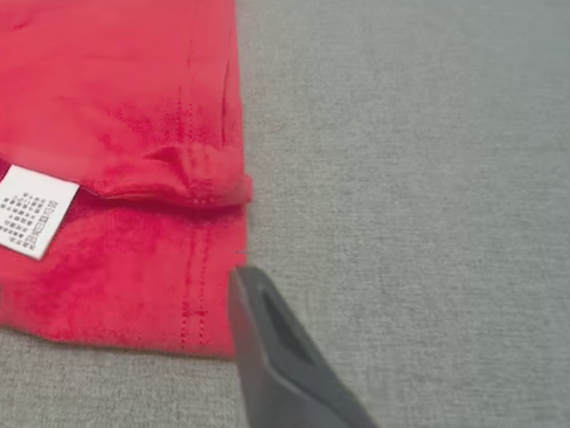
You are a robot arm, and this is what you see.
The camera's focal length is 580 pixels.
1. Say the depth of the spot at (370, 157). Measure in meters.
0.232m.
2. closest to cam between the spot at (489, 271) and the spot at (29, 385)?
The spot at (29, 385).
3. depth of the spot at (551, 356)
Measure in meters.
0.194m.
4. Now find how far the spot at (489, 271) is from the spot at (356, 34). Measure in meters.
0.129m.
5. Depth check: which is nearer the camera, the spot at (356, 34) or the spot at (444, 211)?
The spot at (444, 211).
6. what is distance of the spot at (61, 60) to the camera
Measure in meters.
0.243m.
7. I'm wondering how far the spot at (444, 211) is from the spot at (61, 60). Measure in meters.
0.165m.
